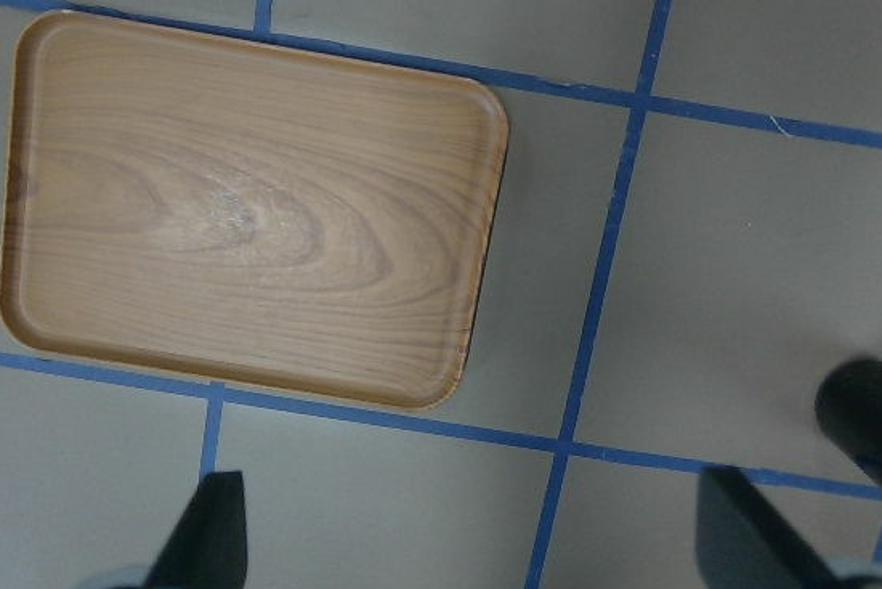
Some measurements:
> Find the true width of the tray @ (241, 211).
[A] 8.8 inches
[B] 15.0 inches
A
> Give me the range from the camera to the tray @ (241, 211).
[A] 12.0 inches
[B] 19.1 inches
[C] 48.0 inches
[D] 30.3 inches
B
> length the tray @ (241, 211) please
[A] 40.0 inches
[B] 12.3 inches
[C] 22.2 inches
B
